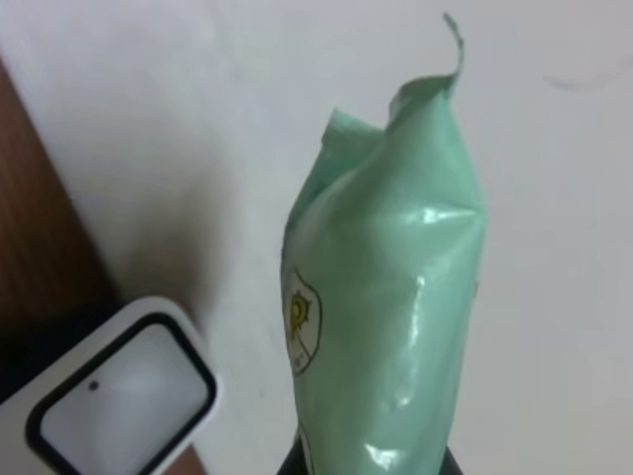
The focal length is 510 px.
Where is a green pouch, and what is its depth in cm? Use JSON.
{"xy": [388, 216], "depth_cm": 6.1}
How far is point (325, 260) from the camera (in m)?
0.066
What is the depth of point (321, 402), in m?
0.064
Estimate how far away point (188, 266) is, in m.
0.325
